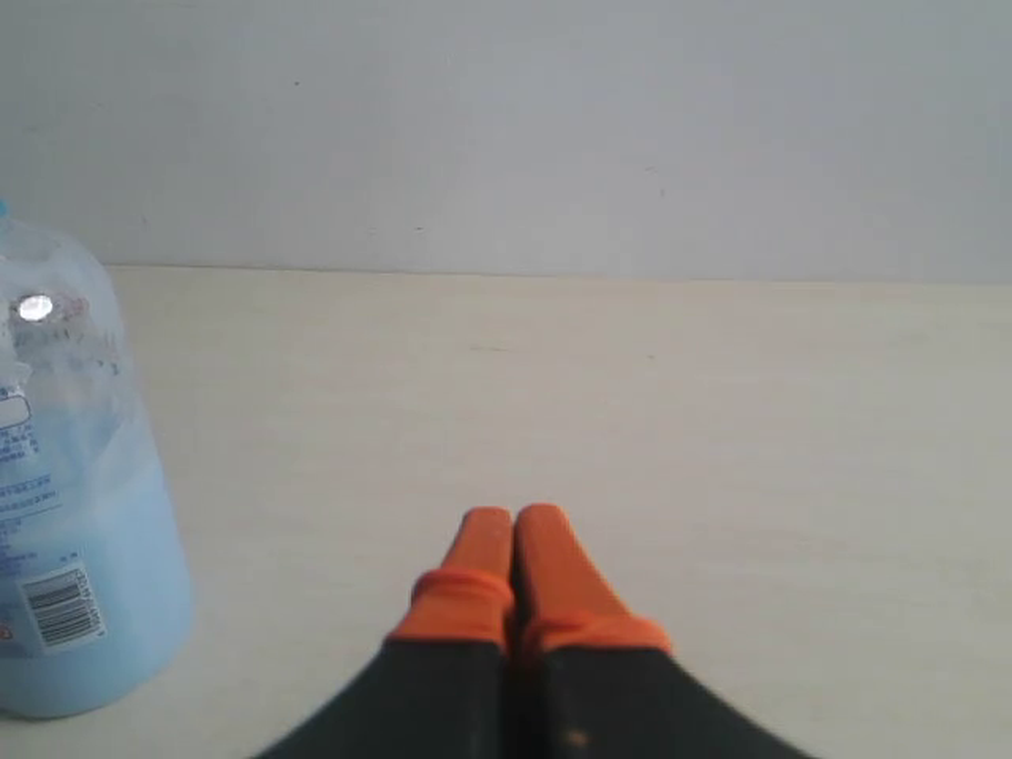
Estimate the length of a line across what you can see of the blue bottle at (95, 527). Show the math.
Real size ≈ 17.9 cm
Opposite edges: (95, 260), (95, 707)
Size in the image = 707 - 260 = 447 px
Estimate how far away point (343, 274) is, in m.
0.70
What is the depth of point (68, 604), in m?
0.29
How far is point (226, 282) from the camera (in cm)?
68.1
